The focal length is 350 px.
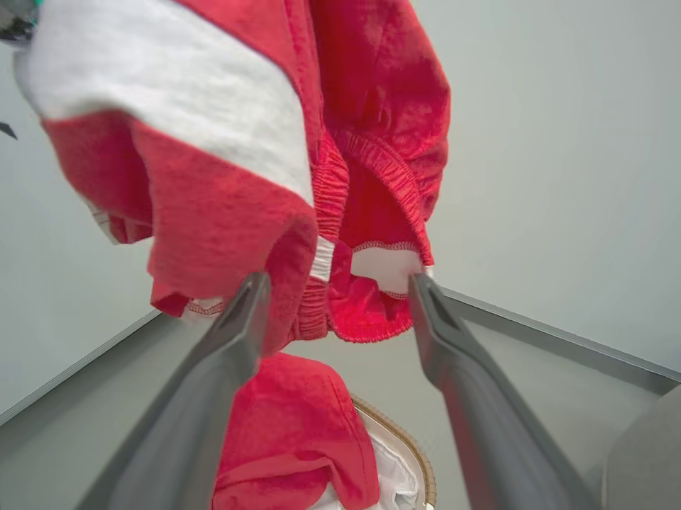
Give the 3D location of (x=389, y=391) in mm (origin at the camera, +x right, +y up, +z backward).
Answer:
(86, -243, -620)

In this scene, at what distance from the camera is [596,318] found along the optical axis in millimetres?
611

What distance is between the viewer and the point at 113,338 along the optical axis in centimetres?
58.9

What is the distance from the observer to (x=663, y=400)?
1.262 ft

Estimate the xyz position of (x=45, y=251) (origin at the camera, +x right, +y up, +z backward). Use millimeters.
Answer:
(-408, 4, -454)

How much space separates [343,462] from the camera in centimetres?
40.4

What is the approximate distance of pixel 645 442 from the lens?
0.366m

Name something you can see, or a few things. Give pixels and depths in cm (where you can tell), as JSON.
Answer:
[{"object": "hanging clothing", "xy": [269, 156]}, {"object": "white liner", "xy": [401, 474], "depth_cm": 40.1}]

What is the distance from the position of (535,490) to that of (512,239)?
63.3 cm

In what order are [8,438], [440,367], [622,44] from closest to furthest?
[440,367]
[622,44]
[8,438]

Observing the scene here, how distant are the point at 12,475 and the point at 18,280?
300mm

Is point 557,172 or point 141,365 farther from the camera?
point 141,365

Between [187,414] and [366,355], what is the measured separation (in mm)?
645

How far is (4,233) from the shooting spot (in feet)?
1.331

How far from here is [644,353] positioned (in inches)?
23.53

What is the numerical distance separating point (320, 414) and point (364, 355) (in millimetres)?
262

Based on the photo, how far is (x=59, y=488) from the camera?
461 mm
